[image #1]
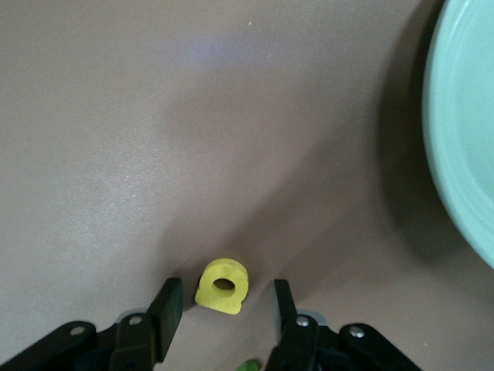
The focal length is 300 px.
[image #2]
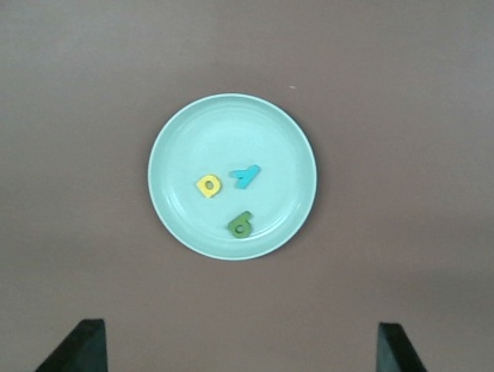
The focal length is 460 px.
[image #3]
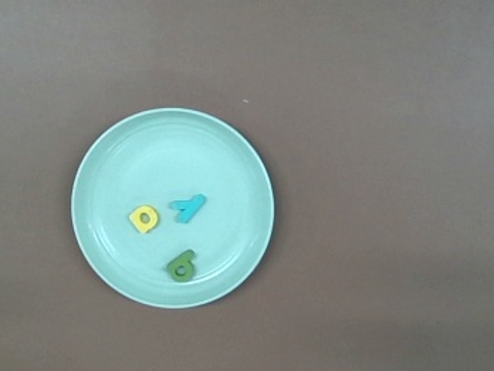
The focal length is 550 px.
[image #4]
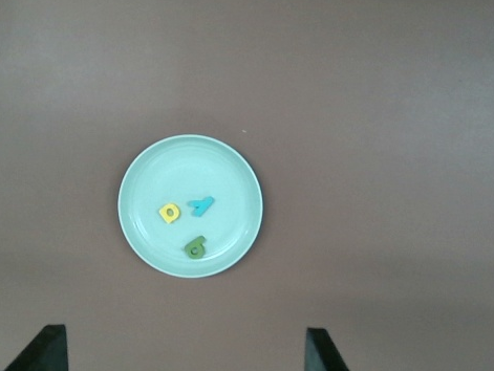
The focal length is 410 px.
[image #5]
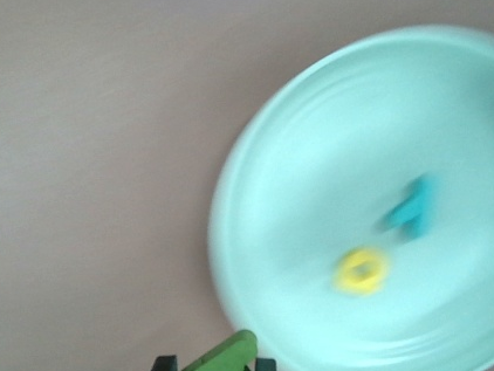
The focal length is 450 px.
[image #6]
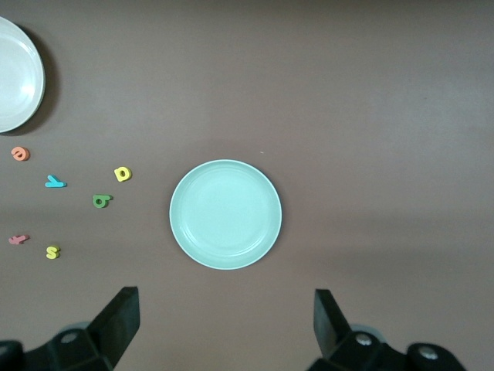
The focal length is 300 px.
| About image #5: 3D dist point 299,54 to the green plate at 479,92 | 9.4 cm |
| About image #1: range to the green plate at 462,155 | 13.8 cm |
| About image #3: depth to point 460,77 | 54.5 cm |
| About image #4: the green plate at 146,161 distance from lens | 55.2 cm |
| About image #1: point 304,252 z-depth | 15.5 cm |
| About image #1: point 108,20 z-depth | 13.4 cm |
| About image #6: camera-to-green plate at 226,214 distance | 54.8 cm |
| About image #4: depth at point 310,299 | 59.5 cm |
